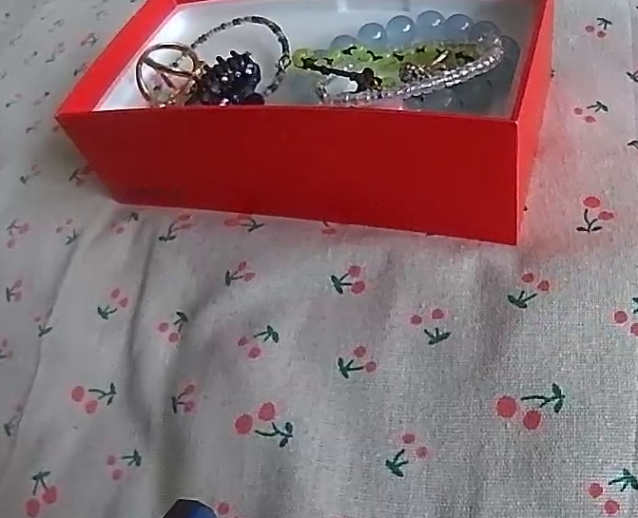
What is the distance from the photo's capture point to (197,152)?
20.4cm

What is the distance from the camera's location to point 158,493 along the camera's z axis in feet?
0.560

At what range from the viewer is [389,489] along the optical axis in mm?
150

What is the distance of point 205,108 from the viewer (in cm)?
18.3

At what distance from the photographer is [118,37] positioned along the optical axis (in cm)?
23.8

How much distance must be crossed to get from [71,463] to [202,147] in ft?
0.385

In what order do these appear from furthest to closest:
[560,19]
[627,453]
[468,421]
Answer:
1. [560,19]
2. [468,421]
3. [627,453]

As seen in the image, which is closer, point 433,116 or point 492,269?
point 433,116

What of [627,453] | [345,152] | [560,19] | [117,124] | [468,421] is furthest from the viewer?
[560,19]

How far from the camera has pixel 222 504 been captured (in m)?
0.161

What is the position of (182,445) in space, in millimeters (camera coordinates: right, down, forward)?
(-46, 57, 178)

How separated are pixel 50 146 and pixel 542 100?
24.3 cm

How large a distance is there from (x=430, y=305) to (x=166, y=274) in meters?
0.103

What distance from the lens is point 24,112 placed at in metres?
0.325

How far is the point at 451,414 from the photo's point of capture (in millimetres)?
157

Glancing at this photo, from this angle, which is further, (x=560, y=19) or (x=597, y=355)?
(x=560, y=19)

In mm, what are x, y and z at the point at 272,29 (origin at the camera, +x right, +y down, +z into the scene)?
(-23, -93, 227)

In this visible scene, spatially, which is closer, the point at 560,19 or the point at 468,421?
the point at 468,421

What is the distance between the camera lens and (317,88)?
182mm

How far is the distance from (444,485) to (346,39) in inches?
6.12

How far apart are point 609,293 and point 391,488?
8.8 centimetres

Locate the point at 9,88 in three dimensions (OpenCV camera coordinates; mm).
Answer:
(-218, -120, 353)

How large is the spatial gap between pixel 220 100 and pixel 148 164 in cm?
4.0
